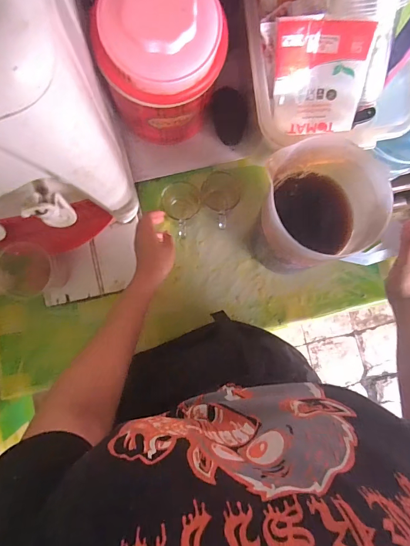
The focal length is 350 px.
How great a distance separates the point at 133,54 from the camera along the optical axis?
0.430 metres

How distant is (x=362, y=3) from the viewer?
1.519 feet

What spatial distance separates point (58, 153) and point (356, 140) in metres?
0.435

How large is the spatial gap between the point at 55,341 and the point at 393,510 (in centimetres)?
60.9

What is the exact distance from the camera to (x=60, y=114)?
0.877ft

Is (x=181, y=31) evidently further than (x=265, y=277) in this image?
No

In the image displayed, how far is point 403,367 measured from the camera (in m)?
0.443

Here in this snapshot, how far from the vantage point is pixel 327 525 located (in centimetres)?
17.1

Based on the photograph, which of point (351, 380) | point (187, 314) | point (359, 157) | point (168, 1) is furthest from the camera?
point (351, 380)

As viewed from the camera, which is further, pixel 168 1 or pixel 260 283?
pixel 260 283

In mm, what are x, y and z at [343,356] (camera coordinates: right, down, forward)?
(563, 341, 1406)

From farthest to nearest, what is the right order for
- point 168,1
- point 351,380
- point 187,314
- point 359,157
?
1. point 351,380
2. point 187,314
3. point 359,157
4. point 168,1

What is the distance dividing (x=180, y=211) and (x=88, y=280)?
22.1 centimetres

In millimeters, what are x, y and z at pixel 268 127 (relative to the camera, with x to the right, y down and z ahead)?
(92, -211, 498)

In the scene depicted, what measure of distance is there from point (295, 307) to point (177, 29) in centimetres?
48.6

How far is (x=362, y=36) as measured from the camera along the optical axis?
0.456 m

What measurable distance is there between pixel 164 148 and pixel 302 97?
27.5 centimetres

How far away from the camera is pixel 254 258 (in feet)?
2.247

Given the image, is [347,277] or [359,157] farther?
[347,277]

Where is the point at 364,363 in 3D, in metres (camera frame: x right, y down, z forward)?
(0.635, 0.361, 1.374)

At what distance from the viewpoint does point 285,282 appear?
0.672 m

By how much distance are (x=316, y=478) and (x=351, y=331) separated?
130.7cm

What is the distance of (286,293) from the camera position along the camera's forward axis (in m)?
0.670
